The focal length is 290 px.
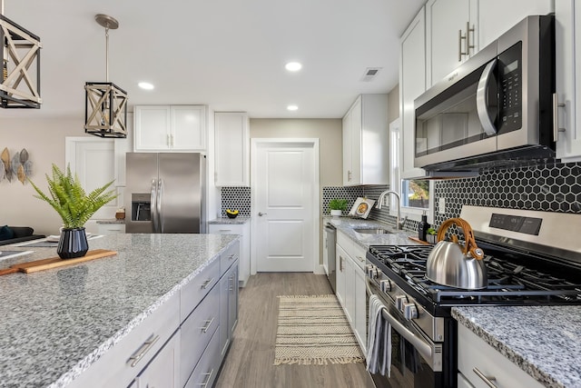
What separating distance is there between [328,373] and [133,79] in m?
3.25

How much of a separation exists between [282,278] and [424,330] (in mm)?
3342

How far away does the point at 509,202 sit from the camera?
147 cm

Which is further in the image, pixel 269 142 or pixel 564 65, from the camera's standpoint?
pixel 269 142

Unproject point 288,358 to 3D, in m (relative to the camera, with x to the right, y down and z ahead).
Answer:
(-0.02, 1.25, 2.18)

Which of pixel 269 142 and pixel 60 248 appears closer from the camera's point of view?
pixel 60 248

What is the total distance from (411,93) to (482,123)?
0.98 meters

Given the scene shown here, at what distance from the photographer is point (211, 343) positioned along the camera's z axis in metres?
1.71

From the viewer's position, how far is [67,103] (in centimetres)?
377

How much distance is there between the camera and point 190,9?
6.06 feet

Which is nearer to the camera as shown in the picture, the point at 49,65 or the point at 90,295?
the point at 90,295

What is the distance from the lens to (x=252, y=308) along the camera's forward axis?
122 inches

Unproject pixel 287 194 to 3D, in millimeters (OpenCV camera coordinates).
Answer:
(-50, 14, 4566)

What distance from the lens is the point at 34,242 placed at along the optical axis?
6.75ft

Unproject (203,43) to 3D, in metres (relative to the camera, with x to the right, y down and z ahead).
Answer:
(-0.68, -1.19, 2.26)

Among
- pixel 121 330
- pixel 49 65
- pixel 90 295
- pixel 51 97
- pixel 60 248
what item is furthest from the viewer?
pixel 51 97

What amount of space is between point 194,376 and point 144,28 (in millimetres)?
2257

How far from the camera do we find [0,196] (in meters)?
4.55

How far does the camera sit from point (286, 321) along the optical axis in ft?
9.16

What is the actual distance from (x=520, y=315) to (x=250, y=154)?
3960mm

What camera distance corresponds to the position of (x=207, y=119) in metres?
3.85

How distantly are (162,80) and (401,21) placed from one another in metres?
2.35

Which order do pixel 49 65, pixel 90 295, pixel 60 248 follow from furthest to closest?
pixel 49 65, pixel 60 248, pixel 90 295
